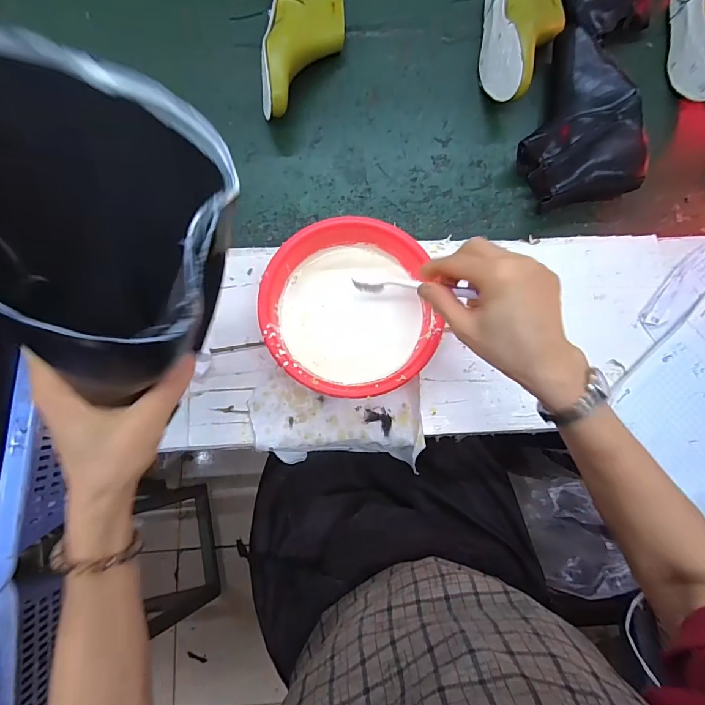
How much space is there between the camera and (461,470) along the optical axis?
516 millimetres

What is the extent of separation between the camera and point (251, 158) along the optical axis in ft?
1.858

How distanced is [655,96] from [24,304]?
848 mm

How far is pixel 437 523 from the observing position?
0.472 m

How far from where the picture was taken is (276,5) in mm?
558

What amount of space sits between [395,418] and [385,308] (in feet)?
0.425

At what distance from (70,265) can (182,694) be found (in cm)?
130.7

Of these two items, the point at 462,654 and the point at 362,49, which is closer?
the point at 462,654

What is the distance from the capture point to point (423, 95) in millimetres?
588

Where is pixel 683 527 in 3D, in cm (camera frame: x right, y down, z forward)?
(24.4, 12.9, 28.9)

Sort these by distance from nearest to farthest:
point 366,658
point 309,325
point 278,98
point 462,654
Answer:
1. point 462,654
2. point 366,658
3. point 309,325
4. point 278,98

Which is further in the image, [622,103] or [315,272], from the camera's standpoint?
[622,103]

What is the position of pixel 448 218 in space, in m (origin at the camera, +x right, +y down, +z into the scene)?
(0.134, -0.187, 0.547)

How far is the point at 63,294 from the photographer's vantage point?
0.665 feet

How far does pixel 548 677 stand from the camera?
19.9 cm

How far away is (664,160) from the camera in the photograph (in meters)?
0.580

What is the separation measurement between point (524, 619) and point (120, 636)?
0.926 feet

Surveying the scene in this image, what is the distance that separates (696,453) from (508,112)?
1.709ft

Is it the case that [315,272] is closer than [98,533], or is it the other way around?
[98,533]

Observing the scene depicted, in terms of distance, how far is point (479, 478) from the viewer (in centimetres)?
52.1

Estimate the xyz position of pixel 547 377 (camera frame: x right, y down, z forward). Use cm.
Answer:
(14.1, 1.8, 28.4)

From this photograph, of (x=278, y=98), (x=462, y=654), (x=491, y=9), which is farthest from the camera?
(x=491, y=9)

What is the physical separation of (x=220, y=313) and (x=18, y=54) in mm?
283
